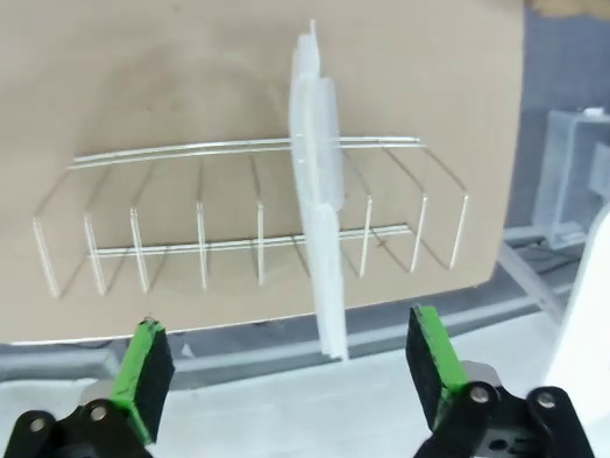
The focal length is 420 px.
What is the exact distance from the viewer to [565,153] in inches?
52.01

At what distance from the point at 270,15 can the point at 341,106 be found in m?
0.095

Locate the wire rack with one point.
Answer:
(206,235)

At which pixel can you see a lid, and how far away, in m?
[316, 205], 0.184 m

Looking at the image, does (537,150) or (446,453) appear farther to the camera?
(537,150)

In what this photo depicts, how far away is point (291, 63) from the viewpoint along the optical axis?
31.8 cm

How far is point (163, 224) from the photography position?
1.175 feet

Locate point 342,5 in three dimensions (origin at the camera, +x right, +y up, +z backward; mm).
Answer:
(30, 177, -303)

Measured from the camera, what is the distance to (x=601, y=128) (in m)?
1.427

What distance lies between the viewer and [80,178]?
326mm

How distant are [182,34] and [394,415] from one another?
4.646 ft

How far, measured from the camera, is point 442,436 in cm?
7.9

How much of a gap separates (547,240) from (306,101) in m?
1.655

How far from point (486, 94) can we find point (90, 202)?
1.214ft

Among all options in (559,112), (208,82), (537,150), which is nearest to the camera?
(208,82)

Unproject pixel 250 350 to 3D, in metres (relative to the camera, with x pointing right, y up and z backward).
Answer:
(-0.210, -0.472, -1.599)

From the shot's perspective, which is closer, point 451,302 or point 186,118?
point 186,118

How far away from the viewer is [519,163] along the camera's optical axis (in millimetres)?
1434

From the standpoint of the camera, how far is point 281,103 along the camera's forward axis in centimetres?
33.1
